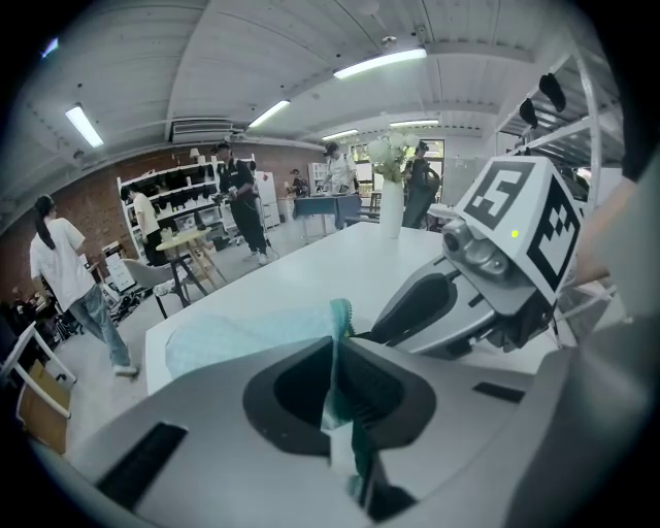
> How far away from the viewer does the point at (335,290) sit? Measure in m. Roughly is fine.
0.28 m
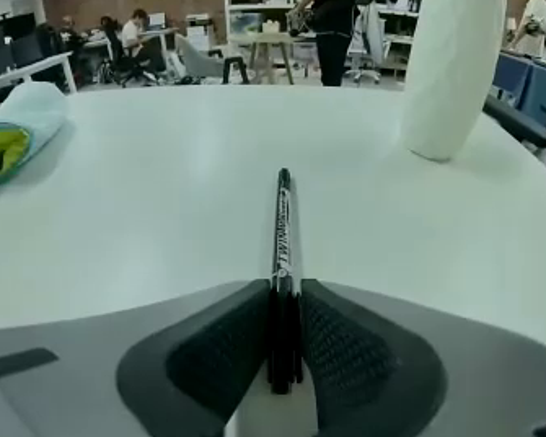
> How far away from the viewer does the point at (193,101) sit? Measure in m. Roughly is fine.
0.33 m
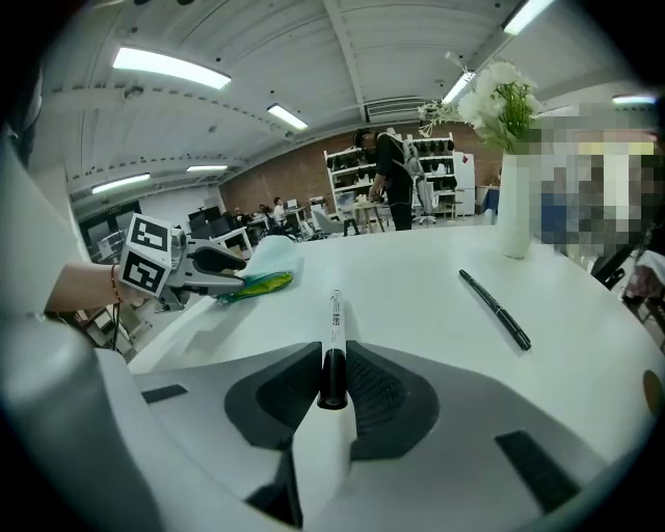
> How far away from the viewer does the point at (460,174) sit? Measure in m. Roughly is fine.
2.75 m
